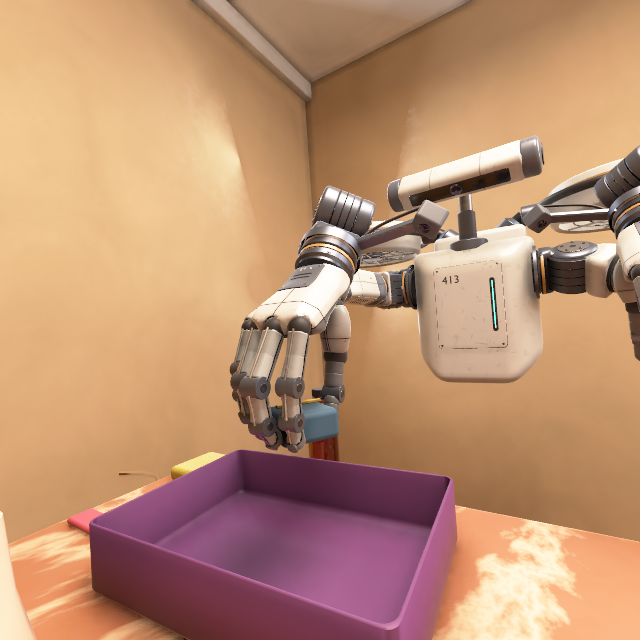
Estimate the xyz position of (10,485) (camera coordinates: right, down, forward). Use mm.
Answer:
(-771, 412, 883)

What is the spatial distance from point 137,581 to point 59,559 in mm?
153

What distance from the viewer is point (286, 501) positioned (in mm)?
442

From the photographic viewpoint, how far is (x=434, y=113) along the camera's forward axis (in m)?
1.778

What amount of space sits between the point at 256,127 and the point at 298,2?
0.562m

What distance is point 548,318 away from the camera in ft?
5.021

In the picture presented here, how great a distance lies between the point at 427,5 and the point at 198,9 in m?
1.064

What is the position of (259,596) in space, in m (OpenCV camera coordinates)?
(-0.037, 0.171, 0.219)

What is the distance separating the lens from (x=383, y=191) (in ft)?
6.323

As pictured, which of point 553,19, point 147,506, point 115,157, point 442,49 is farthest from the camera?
point 442,49

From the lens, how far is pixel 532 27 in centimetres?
155.1

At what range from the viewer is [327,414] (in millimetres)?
281

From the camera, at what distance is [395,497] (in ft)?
1.243

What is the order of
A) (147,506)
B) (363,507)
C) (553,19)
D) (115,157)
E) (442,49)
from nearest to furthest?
(147,506)
(363,507)
(115,157)
(553,19)
(442,49)

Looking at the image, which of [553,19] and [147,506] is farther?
[553,19]

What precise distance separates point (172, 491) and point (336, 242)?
31.9 centimetres

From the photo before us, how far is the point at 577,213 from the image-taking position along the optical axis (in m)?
0.421

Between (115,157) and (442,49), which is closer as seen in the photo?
(115,157)

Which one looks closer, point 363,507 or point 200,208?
point 363,507

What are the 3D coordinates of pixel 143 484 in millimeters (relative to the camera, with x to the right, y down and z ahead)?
(-581, 541, 1166)

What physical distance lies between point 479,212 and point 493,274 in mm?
1121

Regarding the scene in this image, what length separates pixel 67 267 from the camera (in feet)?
3.362

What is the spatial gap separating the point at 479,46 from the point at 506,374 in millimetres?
1734
